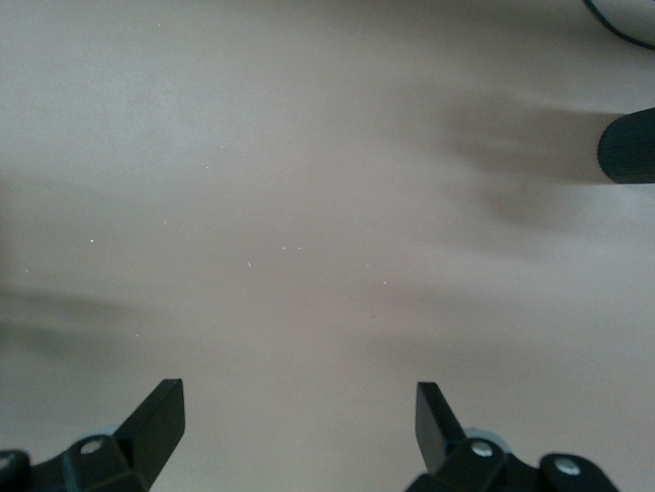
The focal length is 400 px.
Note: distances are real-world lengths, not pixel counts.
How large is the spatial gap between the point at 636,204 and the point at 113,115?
0.735 m

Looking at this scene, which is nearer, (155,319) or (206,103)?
(206,103)

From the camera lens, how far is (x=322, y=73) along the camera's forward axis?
1.711 ft

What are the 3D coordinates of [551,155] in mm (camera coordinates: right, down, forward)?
(306, -128, 545)

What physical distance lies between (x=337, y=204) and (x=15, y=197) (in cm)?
44.0

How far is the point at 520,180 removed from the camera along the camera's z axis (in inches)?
21.62

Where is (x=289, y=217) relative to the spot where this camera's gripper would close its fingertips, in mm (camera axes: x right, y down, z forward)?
(-46, -101, 386)

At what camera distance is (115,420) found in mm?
590

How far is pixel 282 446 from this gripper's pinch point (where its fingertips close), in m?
0.505

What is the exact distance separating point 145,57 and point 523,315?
63.3 centimetres

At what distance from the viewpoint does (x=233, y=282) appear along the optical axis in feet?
1.843

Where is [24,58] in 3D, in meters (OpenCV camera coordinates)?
(-0.398, -0.245, 0.511)

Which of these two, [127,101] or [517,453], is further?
[517,453]

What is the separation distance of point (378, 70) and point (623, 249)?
435 mm

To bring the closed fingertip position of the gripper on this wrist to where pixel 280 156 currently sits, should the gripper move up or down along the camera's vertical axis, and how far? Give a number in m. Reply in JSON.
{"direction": "up", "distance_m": 0.183}

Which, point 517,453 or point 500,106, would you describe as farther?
point 517,453

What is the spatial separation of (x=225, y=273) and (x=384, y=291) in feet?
0.744

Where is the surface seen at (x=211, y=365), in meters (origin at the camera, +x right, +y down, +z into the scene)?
(-0.174, 0.173, 0.580)

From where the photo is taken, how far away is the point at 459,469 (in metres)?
0.100

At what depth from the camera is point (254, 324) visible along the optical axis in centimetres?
57.2

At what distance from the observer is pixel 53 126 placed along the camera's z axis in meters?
0.524

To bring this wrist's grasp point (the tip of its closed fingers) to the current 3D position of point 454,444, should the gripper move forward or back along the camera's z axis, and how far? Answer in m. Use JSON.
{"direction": "back", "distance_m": 0.050}

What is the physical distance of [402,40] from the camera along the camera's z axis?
51.8 centimetres

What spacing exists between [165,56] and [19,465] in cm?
52.8

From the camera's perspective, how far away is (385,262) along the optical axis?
1.845ft
